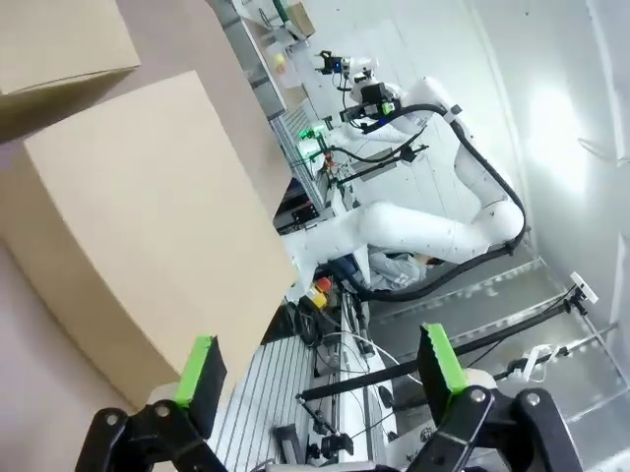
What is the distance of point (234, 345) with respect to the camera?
0.312m

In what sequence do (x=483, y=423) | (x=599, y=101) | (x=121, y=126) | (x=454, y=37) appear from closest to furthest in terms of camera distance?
1. (x=483, y=423)
2. (x=121, y=126)
3. (x=599, y=101)
4. (x=454, y=37)

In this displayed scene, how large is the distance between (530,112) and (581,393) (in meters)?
2.322

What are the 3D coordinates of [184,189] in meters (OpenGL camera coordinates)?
(-0.121, 0.048, -0.312)

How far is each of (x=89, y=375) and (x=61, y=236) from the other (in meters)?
0.130

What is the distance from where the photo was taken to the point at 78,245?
189 mm

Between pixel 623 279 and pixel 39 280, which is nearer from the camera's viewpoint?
pixel 39 280

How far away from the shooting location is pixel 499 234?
2.675 feet

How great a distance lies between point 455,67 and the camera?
9.478 ft

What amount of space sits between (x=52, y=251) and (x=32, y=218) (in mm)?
26

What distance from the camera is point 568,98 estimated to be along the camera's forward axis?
1967mm

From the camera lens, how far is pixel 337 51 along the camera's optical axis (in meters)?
2.968

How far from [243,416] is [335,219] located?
0.548m

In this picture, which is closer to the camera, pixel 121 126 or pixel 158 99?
pixel 121 126

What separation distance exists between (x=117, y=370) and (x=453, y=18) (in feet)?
11.624

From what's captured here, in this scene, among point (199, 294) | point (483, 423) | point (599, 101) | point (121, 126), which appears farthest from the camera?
point (599, 101)

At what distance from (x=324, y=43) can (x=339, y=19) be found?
27.8 cm

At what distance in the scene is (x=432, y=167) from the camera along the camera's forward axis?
3458mm

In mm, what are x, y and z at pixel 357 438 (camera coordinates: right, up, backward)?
(115, -535, -863)

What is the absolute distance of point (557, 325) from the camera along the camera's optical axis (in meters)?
2.256

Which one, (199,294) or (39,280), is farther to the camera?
(199,294)

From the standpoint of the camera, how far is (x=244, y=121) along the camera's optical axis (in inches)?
31.04

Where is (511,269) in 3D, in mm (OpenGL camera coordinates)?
(2066, -303, -3364)
